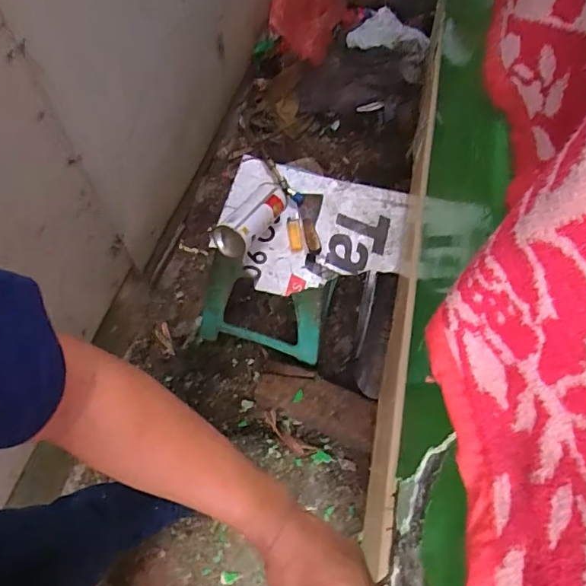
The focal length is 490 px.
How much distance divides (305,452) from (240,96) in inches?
45.89

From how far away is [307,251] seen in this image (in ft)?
3.039

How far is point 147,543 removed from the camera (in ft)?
3.774

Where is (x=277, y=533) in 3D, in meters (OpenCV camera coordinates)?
(-0.013, 0.202, 0.418)

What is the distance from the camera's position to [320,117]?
1.617m

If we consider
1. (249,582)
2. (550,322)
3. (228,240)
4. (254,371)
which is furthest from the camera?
(254,371)

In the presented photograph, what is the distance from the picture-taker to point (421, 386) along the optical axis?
3.690 ft

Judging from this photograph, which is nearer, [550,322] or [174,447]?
[550,322]

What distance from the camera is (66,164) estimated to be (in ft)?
2.827

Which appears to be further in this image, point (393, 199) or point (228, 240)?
point (393, 199)

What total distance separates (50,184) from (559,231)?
0.879 metres

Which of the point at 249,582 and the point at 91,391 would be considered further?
the point at 249,582

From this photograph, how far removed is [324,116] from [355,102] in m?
0.111

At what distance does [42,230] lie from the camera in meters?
0.922

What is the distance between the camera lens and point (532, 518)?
0.252 meters

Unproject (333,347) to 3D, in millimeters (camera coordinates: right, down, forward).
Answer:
(116, 154, 1400)

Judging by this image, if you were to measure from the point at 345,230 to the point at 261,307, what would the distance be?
51.1 cm

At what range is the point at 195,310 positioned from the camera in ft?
4.590

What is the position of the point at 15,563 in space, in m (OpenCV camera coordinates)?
(-0.317, 0.309, 0.570)

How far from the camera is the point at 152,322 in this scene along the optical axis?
134.8cm

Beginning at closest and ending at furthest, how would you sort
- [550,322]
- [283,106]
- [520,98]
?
[550,322], [520,98], [283,106]

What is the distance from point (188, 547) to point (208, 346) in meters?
0.484

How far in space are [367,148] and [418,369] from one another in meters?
0.805
